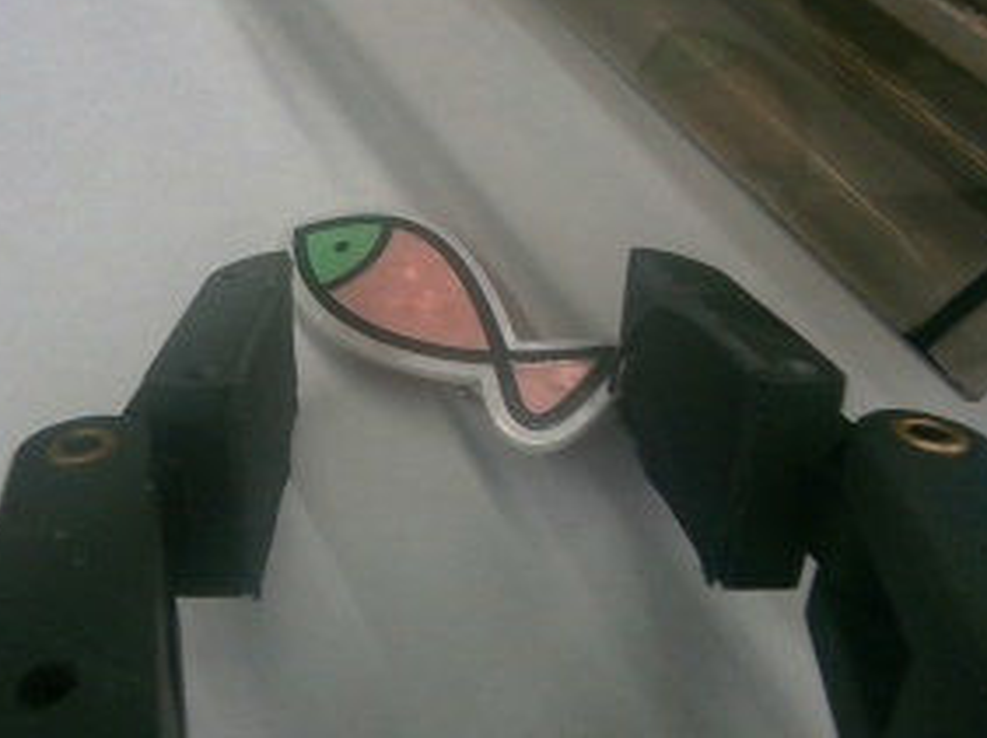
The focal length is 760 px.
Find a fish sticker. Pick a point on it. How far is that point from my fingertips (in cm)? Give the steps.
Where the fingertips would meet: at (464, 362), depth ~ 11.2 cm
Fish sticker: at (397, 292), depth ~ 10.1 cm
Forward = object depth - fingertip depth = 10.1 - 11.2 = -1.1 cm
Right of the fingertips ~ -1.0 cm
Down from the fingertips ~ -1.0 cm
Total distance = sqrt(forward**2 + right**2 + down**2) = sqrt((-1.1)**2 + (-1.0)**2 + (-1.0)**2) = 1.8 cm
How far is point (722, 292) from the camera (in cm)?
8.3
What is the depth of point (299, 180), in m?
0.129
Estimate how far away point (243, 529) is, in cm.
7.1
